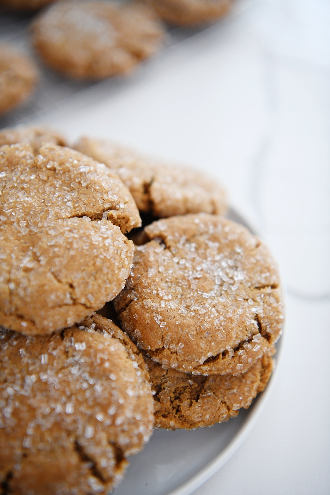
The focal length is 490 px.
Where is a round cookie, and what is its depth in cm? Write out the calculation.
Position in the image: (201, 296)
Edges: (145, 232), (261, 354)
Size in the image = √((261 − 145)² + (354 − 232)²) = 168 px
Actual size ≈ 7.0 cm
Depth = focal length × actual size ÷ size in the image = 490 × 7.0 ÷ 168 = 20.4 cm
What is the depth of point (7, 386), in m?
0.18
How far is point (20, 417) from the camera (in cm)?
17.3
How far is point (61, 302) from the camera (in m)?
0.18
